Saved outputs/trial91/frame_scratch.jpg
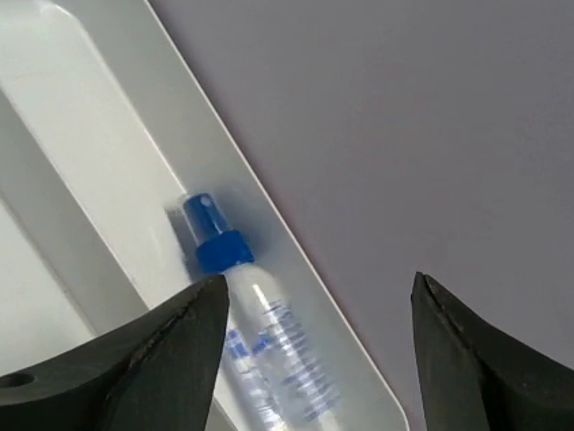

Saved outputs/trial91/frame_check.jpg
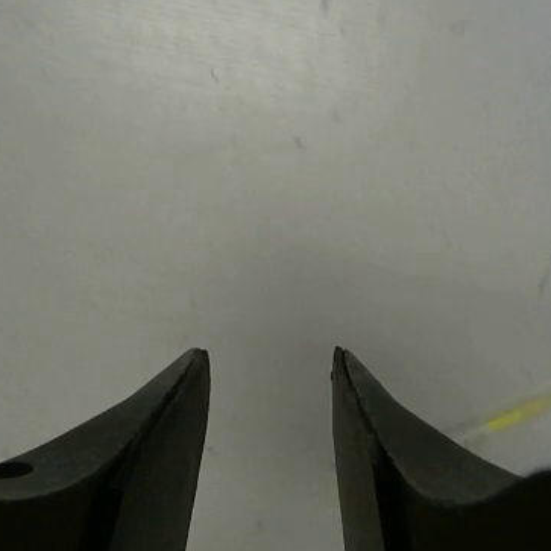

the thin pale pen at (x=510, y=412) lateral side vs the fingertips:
right
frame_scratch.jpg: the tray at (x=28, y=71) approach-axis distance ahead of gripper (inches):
4
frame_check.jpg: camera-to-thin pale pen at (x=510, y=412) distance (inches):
13
